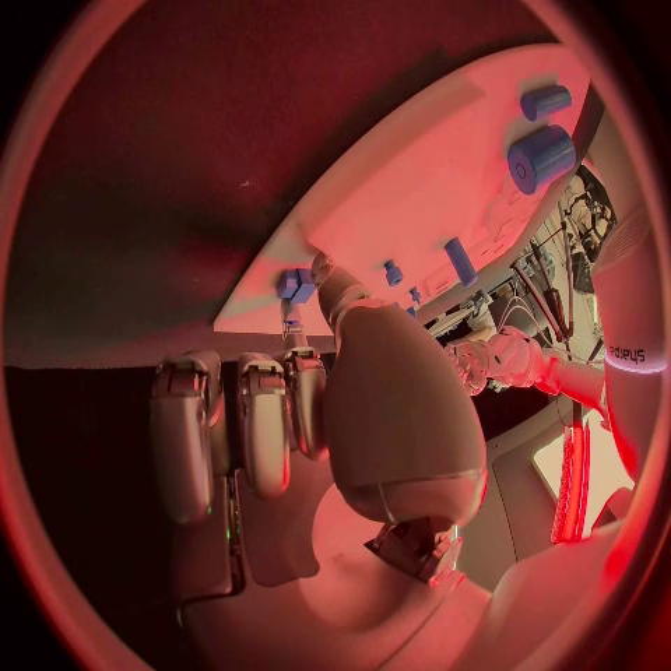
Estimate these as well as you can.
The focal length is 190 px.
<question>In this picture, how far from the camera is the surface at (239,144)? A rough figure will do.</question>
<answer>approximately 0.06 meters</answer>
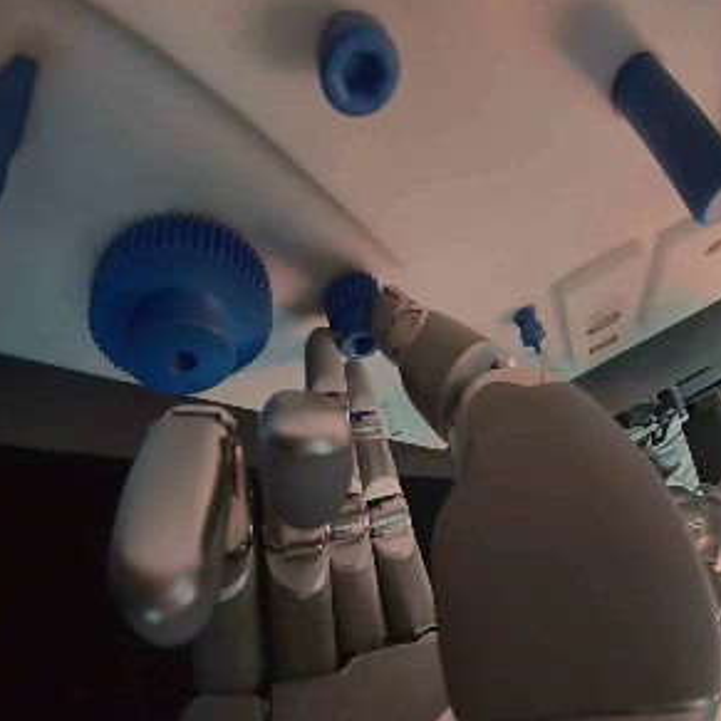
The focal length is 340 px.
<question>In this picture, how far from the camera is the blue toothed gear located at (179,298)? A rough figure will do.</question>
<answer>approximately 0.09 meters</answer>
